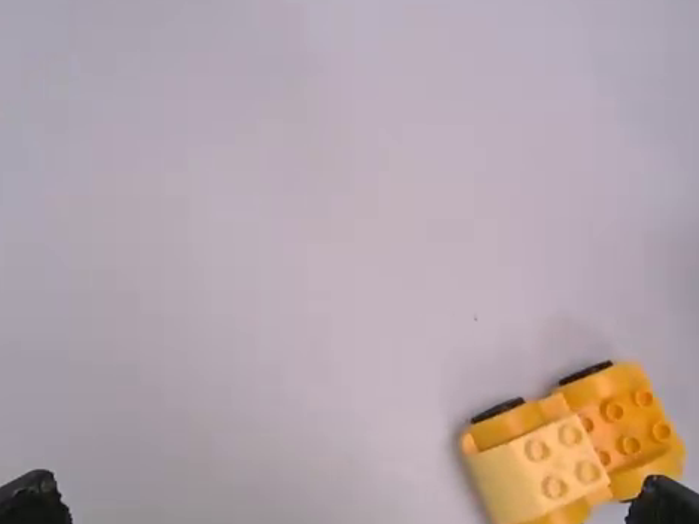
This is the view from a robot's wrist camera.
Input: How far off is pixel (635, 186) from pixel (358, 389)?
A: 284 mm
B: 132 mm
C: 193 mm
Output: C
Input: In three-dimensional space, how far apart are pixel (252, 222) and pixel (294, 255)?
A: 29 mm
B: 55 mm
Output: A
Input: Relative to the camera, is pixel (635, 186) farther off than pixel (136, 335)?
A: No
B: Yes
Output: B
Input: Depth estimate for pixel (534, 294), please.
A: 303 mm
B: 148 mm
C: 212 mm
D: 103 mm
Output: A
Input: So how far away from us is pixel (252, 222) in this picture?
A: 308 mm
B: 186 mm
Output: A
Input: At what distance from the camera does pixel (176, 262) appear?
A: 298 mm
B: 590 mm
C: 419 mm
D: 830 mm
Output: A
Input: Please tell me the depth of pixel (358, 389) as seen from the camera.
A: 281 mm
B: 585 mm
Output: A
